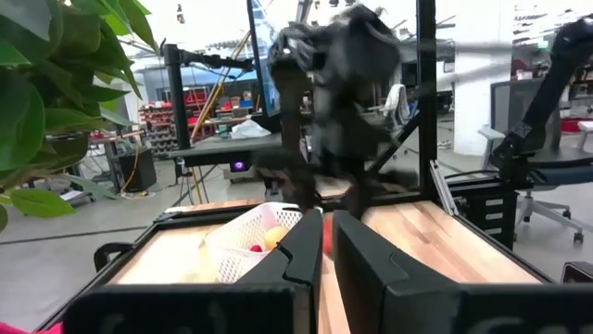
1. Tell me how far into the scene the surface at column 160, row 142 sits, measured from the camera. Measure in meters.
4.789 meters.
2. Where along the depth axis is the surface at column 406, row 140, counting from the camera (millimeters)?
Estimated at 845 millimeters.
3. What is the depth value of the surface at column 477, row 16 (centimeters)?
The camera is 352.2 centimeters from the surface at column 477, row 16.
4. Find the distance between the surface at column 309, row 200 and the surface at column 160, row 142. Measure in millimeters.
5014 millimeters
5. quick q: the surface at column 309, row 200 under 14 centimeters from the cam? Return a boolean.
False
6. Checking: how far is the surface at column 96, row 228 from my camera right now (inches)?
I'd estimate 114.7 inches.
